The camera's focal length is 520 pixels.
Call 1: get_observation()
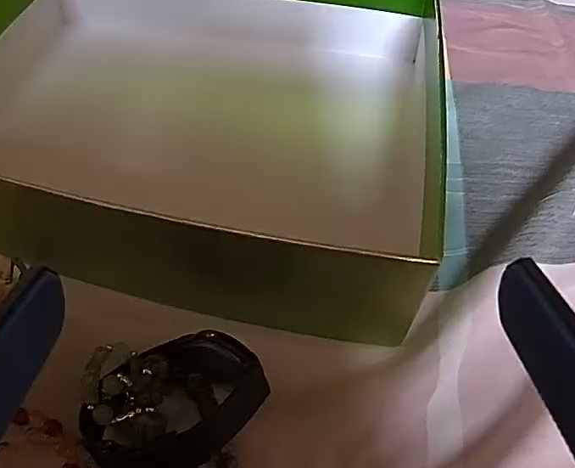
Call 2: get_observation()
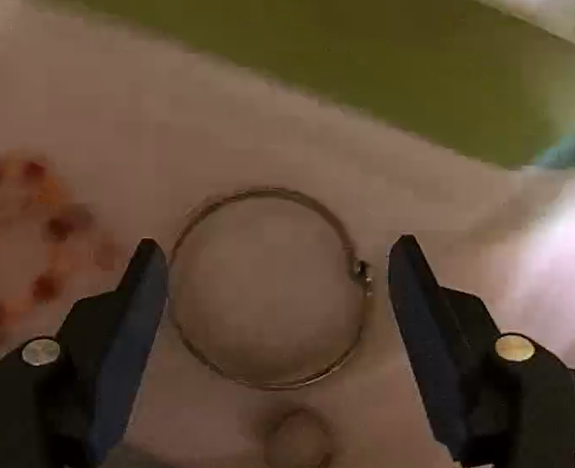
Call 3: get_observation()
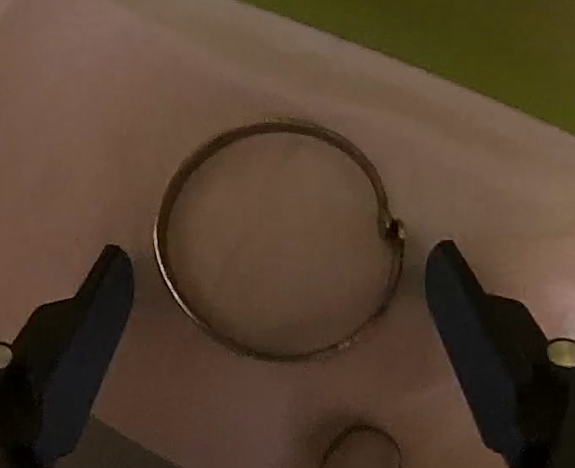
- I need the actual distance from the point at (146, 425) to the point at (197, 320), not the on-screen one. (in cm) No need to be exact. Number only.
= 3
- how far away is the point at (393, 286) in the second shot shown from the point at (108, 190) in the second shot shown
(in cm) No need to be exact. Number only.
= 9
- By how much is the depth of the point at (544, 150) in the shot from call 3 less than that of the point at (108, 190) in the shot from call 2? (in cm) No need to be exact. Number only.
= 2
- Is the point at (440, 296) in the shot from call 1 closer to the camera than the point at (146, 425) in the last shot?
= no
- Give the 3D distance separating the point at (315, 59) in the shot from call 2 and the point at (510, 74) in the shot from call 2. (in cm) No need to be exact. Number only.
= 6
